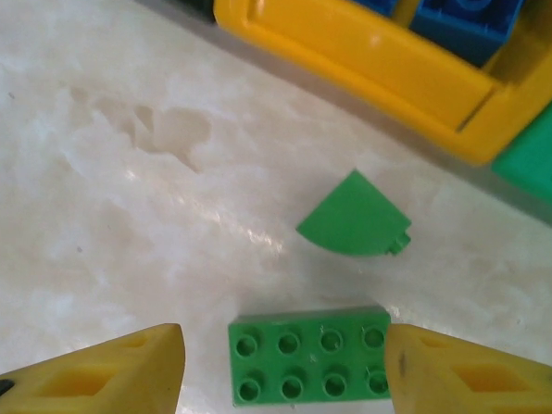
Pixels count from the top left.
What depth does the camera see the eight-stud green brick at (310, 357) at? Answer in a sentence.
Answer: It's roughly 13.8 cm from the lens.
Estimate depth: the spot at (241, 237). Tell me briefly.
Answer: About 16.6 cm from the camera.
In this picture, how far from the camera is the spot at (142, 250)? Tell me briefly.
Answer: Looks like 17.1 cm.
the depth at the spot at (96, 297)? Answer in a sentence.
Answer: The spot at (96, 297) sits about 17.0 cm away.
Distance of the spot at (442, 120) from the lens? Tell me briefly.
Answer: Roughly 13.1 cm.
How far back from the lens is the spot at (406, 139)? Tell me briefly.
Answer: Roughly 16.3 cm.
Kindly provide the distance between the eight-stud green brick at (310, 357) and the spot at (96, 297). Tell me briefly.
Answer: 10.3 cm or so.
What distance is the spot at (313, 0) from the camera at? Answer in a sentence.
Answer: It's roughly 13.0 cm from the lens.
